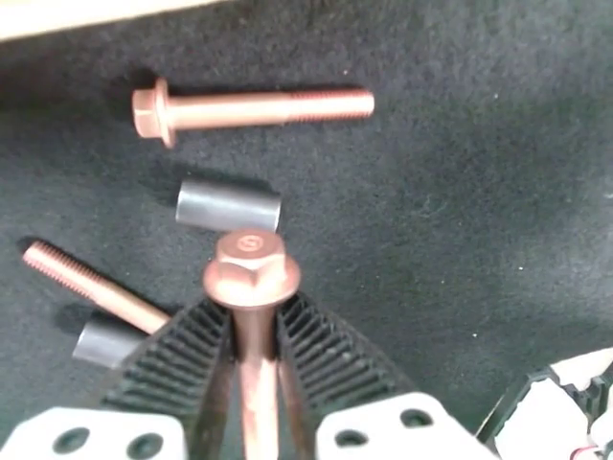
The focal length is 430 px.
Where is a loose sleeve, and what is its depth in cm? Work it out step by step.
Pixel: (228, 207)
Endpoints: (178, 200), (280, 214)
Size in pixels = √((280 - 178)² + (214 - 200)²) = 103 px
True size ≈ 3.7 cm
Distance from the camera = focal length × true size / size in pixels = 430 × 3.7 / 103 = 15.4 cm
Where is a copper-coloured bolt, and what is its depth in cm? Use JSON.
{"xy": [250, 274], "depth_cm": 9.9}
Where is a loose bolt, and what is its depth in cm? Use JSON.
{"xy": [250, 106], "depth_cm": 14.3}
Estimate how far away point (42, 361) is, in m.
0.199
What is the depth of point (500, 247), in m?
0.177
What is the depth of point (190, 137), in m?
0.155
